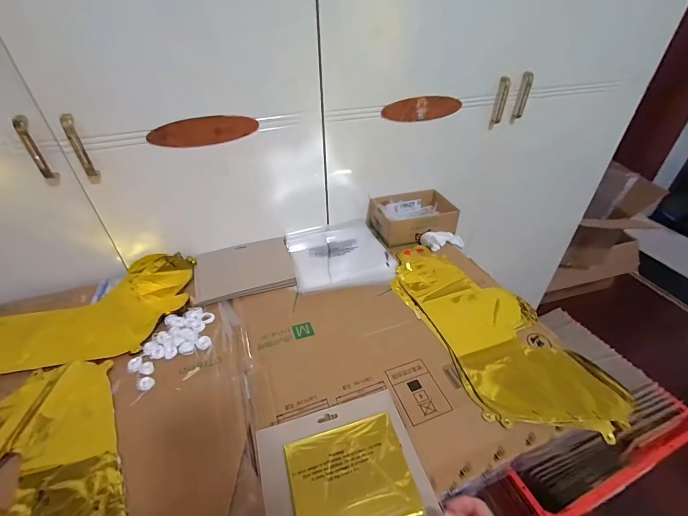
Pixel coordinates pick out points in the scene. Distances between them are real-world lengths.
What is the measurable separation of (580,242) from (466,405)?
1.502m

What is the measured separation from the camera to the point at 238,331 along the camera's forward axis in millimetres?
573

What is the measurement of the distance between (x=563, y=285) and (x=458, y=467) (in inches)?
68.53

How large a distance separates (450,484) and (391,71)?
0.727 meters

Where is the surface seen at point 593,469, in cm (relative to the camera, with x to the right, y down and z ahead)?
(46.3, 39.2, 61.0)

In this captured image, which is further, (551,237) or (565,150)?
(551,237)

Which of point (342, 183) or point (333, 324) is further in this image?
point (342, 183)

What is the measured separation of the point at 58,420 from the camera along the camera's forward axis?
1.476ft

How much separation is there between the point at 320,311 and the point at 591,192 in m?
0.986

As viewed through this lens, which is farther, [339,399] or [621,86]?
[621,86]

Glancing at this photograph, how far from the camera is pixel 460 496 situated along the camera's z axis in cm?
38.6

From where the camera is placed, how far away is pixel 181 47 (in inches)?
24.44

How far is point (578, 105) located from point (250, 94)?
2.848 ft

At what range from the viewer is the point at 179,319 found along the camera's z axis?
1.931ft

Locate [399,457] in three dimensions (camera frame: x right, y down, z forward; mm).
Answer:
(70, 251, 414)

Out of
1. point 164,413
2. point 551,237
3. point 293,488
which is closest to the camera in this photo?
point 293,488

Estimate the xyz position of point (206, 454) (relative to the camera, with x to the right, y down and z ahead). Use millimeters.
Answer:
(-176, 251, 420)

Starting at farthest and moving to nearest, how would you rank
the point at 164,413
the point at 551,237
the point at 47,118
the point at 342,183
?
the point at 551,237, the point at 342,183, the point at 47,118, the point at 164,413

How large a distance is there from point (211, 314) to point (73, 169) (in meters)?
0.350

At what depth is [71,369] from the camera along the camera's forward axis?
0.505 m

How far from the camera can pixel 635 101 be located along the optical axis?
87.7 centimetres

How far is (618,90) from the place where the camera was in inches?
32.21

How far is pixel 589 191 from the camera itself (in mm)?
1042
